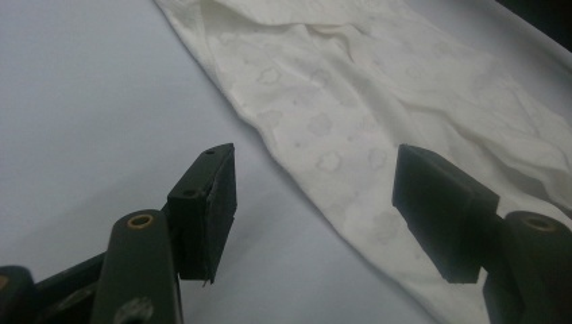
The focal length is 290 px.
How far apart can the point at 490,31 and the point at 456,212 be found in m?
0.363

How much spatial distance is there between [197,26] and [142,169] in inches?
4.16

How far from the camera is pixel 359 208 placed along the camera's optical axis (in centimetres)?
15.7

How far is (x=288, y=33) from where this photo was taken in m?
0.214

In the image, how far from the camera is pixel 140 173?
5.38 inches

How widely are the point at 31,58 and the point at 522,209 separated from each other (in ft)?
0.974

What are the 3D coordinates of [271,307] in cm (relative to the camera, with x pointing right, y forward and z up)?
(-0.6, 12.4, -6.2)

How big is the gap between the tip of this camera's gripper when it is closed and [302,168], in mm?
45

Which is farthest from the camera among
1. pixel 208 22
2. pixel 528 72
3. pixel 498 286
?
pixel 528 72

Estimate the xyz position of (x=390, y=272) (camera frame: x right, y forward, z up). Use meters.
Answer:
(0.051, 0.143, -0.054)

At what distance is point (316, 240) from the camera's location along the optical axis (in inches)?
5.68

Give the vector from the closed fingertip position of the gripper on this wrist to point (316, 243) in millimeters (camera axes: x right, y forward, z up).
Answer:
(5, 32, -38)

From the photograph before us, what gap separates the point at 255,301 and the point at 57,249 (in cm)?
8.1

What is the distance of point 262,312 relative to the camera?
0.400 ft

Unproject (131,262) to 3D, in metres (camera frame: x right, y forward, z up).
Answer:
(-0.030, 0.057, -0.019)

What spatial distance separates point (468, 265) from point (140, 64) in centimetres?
18.0

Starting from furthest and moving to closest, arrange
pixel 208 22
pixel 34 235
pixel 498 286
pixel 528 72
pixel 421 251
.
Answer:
pixel 528 72, pixel 208 22, pixel 421 251, pixel 34 235, pixel 498 286

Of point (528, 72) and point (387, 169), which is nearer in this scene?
point (387, 169)

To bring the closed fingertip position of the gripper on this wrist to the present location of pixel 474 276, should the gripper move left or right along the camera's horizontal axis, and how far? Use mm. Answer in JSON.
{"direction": "right", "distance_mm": 39}

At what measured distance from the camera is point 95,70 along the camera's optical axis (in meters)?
0.156

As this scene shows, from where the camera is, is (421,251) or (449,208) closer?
(449,208)

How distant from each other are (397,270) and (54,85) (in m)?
0.194

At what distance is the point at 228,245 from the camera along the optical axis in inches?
5.19

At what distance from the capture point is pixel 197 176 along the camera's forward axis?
8.1cm

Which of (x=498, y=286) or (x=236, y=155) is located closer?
(x=498, y=286)

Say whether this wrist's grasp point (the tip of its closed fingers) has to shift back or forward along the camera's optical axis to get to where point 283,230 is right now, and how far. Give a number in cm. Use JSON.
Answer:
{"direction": "forward", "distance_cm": 3.1}

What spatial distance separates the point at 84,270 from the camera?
6.4 centimetres
